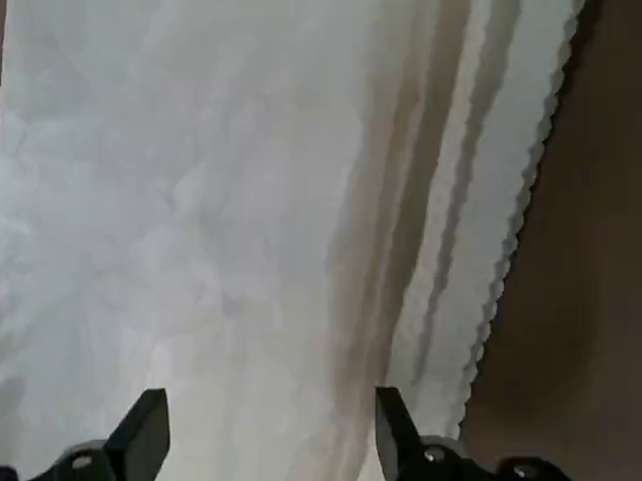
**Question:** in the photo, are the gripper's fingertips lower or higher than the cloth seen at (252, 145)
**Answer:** lower

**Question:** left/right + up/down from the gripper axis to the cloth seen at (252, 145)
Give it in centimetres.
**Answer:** 1.2 cm to the left; 9.0 cm up

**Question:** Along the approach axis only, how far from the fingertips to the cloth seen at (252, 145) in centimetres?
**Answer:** 5.5 cm

